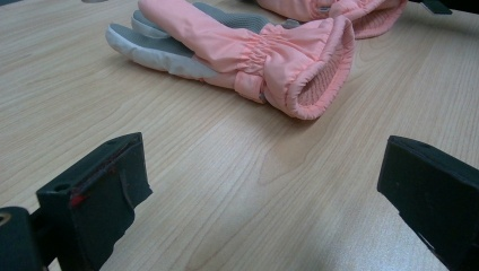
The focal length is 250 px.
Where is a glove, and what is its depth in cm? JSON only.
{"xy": [284, 66], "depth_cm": 15.7}
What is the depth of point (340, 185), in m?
0.143
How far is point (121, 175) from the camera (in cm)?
7.7
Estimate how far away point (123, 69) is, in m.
0.233
